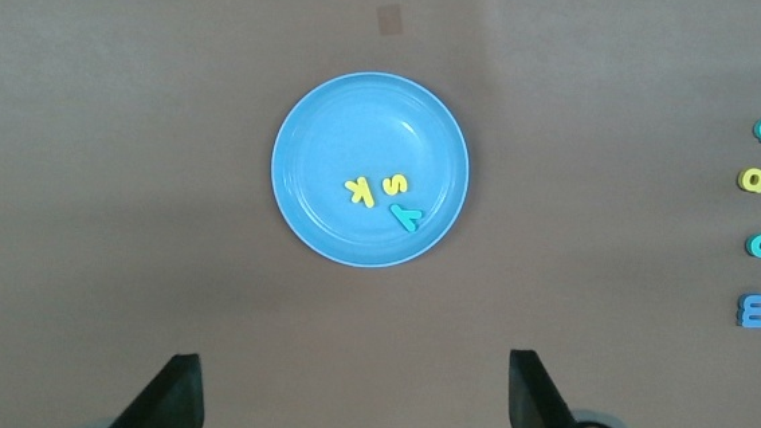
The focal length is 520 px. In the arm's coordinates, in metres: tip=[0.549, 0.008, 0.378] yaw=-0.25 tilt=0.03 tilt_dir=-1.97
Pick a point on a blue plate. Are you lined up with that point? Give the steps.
Blue plate: pixel (369, 167)
Going straight down, the gripper lands at: (382, 184)
Error right in the picture: about -0.013 m
Error up in the picture: about 0.018 m
Picture right, in the arm's axes = (cos(yaw), sin(yaw)) = (cos(-0.25), sin(-0.25)) = (0.969, -0.247)
Picture up, in the arm's axes = (-sin(yaw), cos(yaw)) = (0.247, 0.969)
Move = error right * picture right + error up * picture up = -0.013 * (0.969, -0.247) + 0.018 * (0.247, 0.969) = (-0.008, 0.021) m
Target = tip + move = (0.549, 0.008) + (-0.008, 0.021) = (0.541, 0.029) m
Length of the move = sqrt((-0.008)^2 + 0.021^2) = 0.022 m
Lined up (within 0.02 m)? 0.022 >= 0.02, so no
